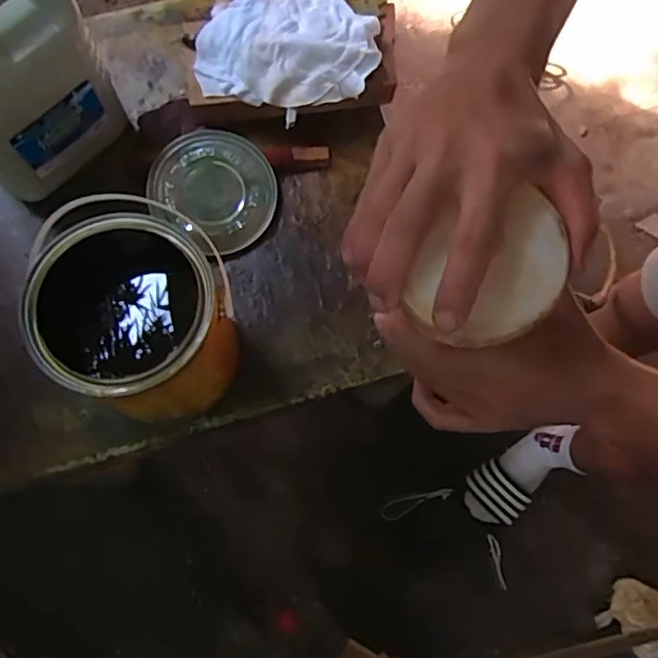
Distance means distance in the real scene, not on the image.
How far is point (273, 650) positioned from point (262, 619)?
0.06m

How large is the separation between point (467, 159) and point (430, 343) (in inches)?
3.93

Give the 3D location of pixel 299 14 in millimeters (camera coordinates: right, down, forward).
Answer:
(-37, -394, 724)

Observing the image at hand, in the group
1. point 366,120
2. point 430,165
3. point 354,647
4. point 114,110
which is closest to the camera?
point 430,165

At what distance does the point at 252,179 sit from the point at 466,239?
19.94 inches

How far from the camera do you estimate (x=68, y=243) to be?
523 millimetres

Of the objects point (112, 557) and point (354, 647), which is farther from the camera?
point (112, 557)

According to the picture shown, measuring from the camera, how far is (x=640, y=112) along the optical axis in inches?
56.67

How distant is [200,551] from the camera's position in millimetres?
1156

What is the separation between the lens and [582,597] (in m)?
1.13

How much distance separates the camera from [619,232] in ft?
4.52

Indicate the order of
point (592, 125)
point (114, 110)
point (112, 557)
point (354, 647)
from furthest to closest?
point (592, 125)
point (112, 557)
point (354, 647)
point (114, 110)

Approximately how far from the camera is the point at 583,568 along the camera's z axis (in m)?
1.15

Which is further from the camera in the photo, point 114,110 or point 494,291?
point 114,110

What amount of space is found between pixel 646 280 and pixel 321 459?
0.71 meters

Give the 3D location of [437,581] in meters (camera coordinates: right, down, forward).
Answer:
(0.209, 0.488, 1.145)

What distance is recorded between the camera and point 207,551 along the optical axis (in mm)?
1156

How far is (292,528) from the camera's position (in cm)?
115.6

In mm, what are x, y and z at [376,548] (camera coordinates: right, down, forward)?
(93, 427, 1152)

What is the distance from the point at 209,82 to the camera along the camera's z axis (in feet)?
2.40

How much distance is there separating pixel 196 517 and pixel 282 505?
0.556ft

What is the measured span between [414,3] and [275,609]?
1.49 m

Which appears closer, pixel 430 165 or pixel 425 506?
pixel 430 165
